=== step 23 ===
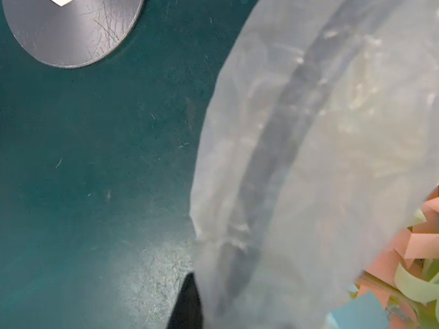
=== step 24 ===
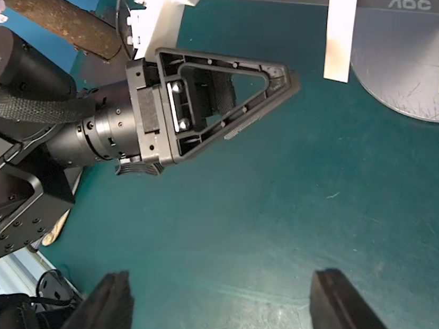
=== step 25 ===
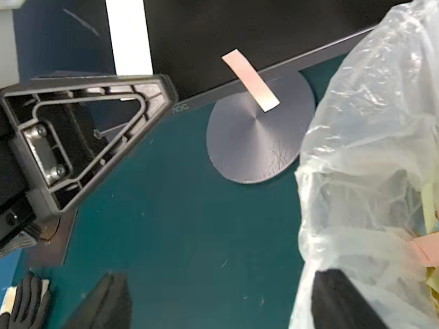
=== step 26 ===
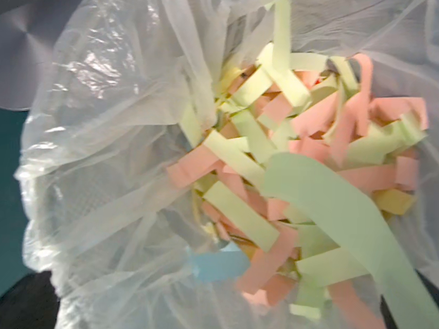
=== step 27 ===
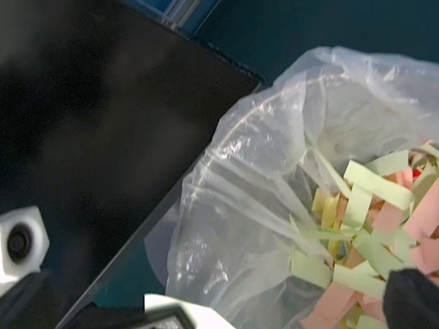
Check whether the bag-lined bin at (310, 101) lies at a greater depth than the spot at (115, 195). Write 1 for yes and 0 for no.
0
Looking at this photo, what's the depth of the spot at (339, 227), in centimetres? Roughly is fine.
I'd estimate 38 cm.
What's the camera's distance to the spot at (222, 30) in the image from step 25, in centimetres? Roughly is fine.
31 cm or so.
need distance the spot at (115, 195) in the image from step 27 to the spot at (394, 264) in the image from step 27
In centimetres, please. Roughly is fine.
Estimated: 26 cm.
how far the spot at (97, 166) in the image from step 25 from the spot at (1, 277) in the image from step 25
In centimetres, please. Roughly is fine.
Best guess: 76 cm.
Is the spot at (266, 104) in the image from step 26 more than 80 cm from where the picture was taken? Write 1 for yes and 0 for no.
0
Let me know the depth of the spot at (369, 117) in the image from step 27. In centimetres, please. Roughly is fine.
26 cm, roughly.
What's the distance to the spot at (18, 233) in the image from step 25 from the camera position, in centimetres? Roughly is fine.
Looks like 18 cm.
